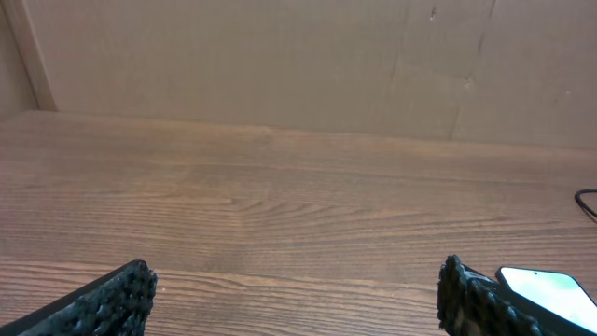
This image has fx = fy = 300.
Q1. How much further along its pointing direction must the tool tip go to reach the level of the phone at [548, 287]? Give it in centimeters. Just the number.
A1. 14

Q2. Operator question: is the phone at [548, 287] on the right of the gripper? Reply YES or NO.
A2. YES

